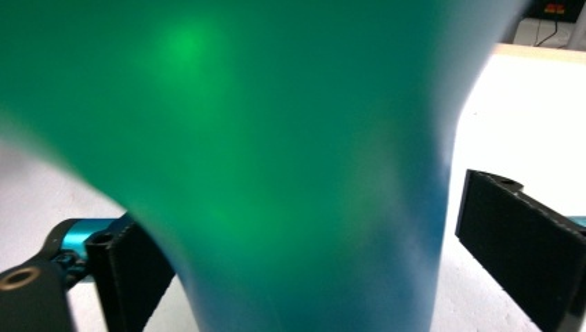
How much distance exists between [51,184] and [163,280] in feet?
0.751

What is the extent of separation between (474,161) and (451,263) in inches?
3.34

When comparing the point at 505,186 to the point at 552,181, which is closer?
the point at 505,186

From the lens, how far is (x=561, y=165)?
0.185 meters

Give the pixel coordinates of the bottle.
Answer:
(277, 151)

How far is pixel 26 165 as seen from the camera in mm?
274

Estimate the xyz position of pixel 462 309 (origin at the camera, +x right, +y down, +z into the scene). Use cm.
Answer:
(7.4, 6.3, 13.0)

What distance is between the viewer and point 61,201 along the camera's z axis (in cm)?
22.6

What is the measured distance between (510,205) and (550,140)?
0.177m

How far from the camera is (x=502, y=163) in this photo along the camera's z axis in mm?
193

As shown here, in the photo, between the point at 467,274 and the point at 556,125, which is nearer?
the point at 467,274

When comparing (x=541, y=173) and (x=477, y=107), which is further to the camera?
(x=477, y=107)

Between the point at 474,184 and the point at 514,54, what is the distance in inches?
12.02

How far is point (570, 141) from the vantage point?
200mm

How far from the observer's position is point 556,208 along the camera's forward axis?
0.534ft

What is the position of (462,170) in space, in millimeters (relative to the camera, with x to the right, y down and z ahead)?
(110, 3, 194)

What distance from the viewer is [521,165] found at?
0.623ft

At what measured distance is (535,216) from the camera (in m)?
0.070
